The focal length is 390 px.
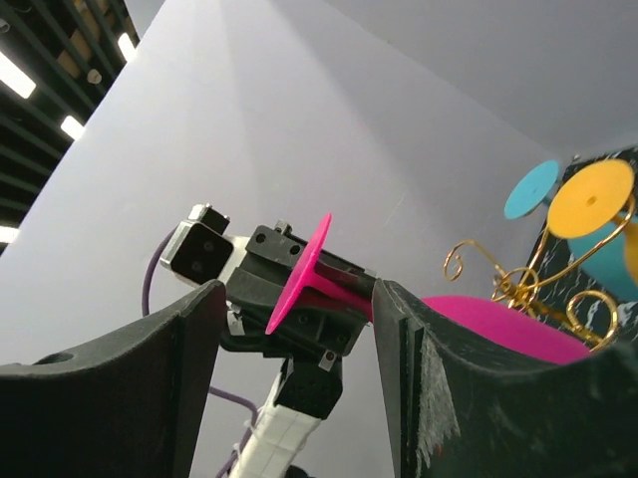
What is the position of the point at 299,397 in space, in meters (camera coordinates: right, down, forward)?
(-0.020, 0.152, 0.382)

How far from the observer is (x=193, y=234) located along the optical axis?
29.6 cm

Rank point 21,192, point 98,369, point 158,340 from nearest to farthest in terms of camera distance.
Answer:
point 98,369 → point 158,340 → point 21,192

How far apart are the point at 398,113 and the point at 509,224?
1.199 ft

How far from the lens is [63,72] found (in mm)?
2401

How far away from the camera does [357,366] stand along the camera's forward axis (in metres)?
0.813

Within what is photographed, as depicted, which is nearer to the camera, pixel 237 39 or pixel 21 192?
pixel 237 39

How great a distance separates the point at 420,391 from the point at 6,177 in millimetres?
3114

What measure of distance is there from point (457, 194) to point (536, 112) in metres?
0.240

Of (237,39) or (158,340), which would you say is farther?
(237,39)

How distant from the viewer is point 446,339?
8.7 cm

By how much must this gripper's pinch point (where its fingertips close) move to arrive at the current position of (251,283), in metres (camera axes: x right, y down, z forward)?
(-0.040, 0.012, 0.128)

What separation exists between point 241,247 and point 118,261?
0.530 m

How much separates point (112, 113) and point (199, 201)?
0.762 ft

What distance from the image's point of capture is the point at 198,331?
4.39 inches

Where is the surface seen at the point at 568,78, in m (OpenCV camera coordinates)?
(0.468, -0.309, 0.728)

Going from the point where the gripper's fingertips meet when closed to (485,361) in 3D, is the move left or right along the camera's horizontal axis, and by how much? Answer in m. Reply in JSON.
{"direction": "right", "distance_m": 0.038}

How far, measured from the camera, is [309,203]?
81.4 cm

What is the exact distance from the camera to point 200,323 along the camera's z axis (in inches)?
4.44

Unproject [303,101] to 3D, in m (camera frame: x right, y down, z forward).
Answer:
(-0.034, -0.296, 0.816)

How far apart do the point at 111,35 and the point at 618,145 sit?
2.967 metres

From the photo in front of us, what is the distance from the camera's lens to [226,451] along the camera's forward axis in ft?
2.492

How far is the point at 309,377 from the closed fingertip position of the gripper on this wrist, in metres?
0.250

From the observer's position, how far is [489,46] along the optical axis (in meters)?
0.747

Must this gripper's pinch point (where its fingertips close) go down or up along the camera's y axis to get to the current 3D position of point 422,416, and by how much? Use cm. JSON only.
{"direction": "down", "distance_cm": 2.1}

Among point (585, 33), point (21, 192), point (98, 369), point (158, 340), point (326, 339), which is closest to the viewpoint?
point (98, 369)

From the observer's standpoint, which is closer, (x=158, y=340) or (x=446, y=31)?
(x=158, y=340)
